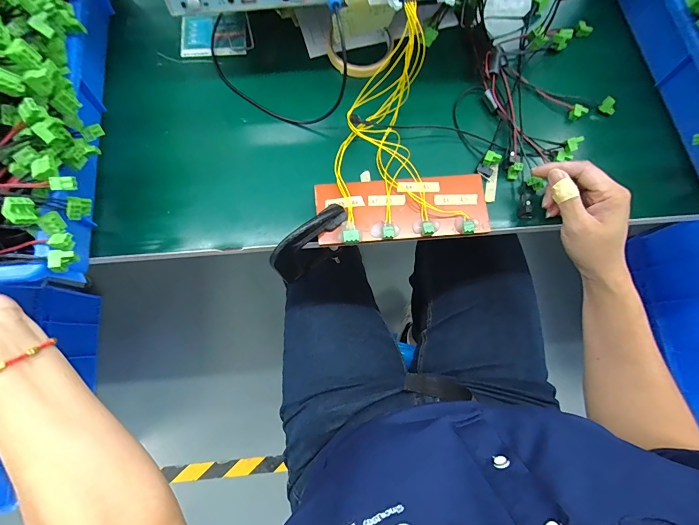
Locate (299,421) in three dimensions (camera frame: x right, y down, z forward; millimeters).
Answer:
(-72, 228, 481)

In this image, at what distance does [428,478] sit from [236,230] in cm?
30.9

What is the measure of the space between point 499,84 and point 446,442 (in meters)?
0.415

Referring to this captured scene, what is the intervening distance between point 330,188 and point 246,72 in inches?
7.83

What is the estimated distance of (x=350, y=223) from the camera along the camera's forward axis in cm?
37.6

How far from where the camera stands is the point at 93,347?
100.5cm

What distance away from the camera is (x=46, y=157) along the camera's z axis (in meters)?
0.276

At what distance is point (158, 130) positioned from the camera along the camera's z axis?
41.9cm

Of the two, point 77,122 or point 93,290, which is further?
point 93,290

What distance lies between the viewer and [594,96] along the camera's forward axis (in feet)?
1.440

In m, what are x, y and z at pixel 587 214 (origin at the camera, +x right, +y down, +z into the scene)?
(0.244, -0.049, 0.344)

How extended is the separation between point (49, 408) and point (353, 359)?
1.124 ft

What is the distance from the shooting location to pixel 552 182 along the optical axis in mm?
361

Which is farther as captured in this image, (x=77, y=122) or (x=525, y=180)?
(x=525, y=180)

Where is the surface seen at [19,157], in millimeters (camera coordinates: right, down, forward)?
(-273, -87, 278)

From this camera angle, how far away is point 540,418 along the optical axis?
272 millimetres

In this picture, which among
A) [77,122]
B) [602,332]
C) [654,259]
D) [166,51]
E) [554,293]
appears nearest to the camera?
[77,122]

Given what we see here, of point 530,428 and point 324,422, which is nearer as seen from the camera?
point 530,428

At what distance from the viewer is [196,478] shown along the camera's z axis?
97.3 centimetres

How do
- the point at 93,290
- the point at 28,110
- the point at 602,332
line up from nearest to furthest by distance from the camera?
the point at 28,110, the point at 602,332, the point at 93,290

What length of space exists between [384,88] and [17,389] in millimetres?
443

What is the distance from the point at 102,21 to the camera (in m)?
0.421

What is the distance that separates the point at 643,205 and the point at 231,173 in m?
0.518
